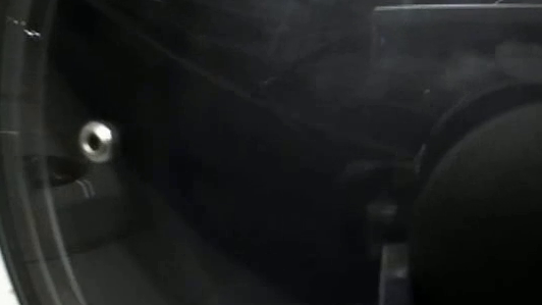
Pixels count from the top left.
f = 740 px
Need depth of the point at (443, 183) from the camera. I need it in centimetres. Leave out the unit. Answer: 14.4
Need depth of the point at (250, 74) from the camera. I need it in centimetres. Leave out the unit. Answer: 23.7
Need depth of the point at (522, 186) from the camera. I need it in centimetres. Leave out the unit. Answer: 14.0
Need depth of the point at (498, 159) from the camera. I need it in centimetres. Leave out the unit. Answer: 14.1
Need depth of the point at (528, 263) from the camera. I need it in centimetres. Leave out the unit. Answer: 13.9
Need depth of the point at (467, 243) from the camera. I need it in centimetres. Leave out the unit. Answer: 14.2
